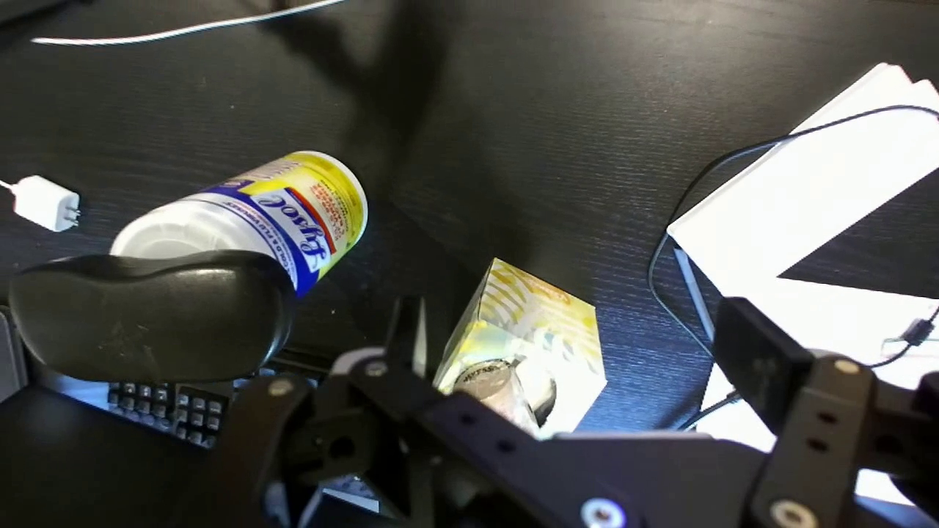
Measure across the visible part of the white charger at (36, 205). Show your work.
True size ≈ 4.8 cm
Edge pixels: (30, 220), (49, 180)
Size in the image = √((49 − 30)² + (220 − 180)²) = 44 px
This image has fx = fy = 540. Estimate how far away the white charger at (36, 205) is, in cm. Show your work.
Depth = focal length × true size / size in the image = 540 × 4.8 / 44 = 58.9 cm
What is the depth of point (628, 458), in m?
0.092
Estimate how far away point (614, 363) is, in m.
0.555
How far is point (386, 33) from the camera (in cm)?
46.5
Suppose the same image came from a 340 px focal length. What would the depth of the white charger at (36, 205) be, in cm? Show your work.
Depth = focal length × true size / size in the image = 340 × 4.8 / 44 = 37.1 cm
